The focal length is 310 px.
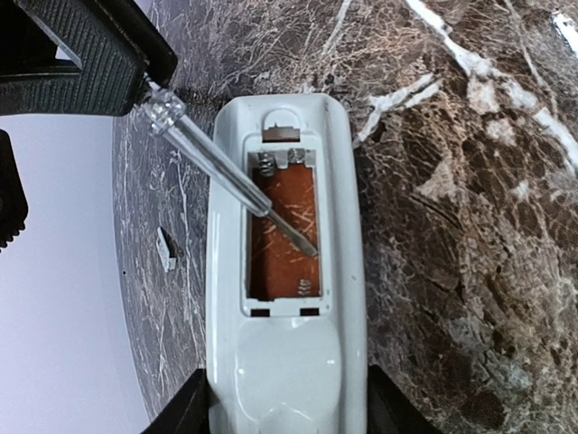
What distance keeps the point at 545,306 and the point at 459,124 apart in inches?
2.62

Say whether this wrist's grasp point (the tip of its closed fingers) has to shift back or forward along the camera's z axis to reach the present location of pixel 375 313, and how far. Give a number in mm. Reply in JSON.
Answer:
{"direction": "forward", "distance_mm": 27}

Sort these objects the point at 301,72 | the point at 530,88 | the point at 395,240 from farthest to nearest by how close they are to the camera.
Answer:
the point at 301,72, the point at 395,240, the point at 530,88

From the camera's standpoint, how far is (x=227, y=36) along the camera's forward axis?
21.3cm

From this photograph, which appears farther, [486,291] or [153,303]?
[153,303]

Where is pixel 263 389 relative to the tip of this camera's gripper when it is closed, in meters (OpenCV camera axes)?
(-0.007, -0.007, -0.016)

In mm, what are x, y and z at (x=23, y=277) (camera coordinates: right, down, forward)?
(-490, 112, 440)

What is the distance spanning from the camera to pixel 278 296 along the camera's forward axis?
3.53 inches

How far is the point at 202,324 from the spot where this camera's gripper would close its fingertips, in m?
0.17

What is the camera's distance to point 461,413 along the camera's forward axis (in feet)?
0.28

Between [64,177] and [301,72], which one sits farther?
[64,177]

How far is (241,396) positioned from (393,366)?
6.7cm

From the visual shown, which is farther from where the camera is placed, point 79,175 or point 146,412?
point 79,175

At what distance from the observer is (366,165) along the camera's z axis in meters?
0.12

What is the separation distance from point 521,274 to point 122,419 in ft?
2.15

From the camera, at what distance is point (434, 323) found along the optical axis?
98 mm

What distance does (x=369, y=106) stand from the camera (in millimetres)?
120

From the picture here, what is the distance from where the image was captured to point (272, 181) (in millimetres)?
102

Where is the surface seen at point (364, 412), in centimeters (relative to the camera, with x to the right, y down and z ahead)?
(2.4, 5.7, 7.7)

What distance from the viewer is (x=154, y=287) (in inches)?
13.50

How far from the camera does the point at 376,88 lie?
11.7cm

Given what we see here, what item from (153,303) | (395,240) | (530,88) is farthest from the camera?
(153,303)

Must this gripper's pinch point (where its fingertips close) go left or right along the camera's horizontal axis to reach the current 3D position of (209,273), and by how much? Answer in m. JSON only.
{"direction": "left", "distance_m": 0.025}

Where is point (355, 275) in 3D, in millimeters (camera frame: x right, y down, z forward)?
(22, 17, 90)

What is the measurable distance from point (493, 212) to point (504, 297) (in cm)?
2.8

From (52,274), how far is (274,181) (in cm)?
59.2

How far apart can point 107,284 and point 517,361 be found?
638mm
